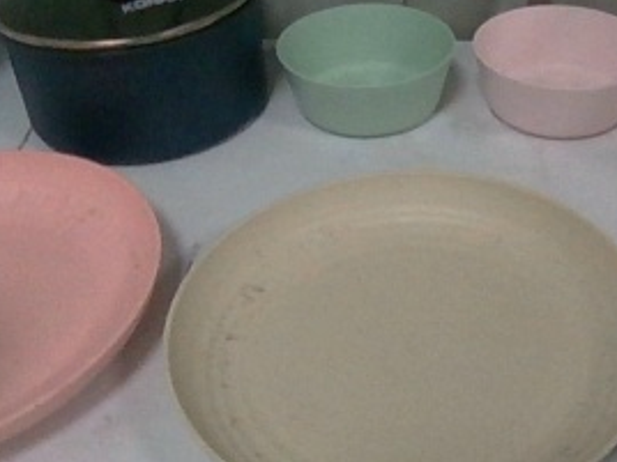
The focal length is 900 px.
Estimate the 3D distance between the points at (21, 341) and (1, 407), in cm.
4.9
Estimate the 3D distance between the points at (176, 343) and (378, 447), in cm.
10.3
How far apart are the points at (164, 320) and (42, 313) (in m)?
0.085
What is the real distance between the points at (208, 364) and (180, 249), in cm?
10.9
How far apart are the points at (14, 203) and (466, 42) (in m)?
0.301
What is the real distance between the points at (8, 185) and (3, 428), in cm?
19.1
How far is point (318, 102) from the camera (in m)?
0.610
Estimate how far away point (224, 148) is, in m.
0.590
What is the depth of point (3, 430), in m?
0.376
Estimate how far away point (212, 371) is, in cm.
41.4
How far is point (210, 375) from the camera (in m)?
0.411
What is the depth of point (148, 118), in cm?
57.2
